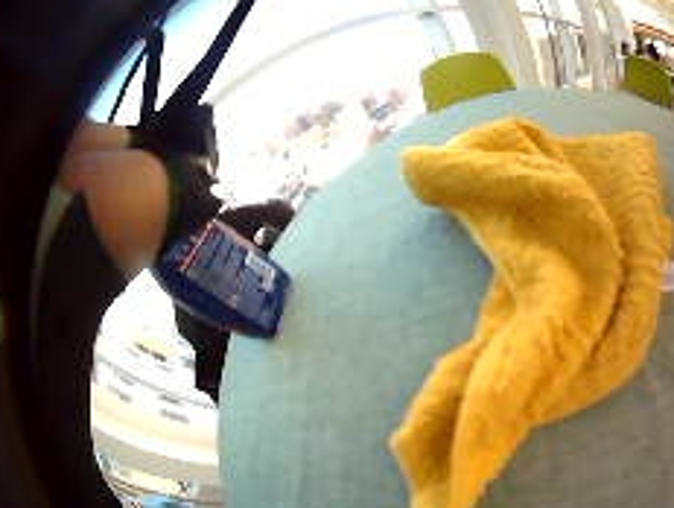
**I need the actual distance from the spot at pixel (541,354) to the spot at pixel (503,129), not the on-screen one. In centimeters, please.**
17.9 centimeters

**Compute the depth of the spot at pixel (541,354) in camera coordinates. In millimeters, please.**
66 millimeters

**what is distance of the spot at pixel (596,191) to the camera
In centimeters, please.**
9.0 centimeters

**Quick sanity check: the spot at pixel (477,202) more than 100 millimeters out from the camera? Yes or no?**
Yes

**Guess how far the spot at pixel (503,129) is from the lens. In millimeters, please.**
150 millimeters

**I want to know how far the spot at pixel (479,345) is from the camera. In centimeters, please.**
9.4 centimeters

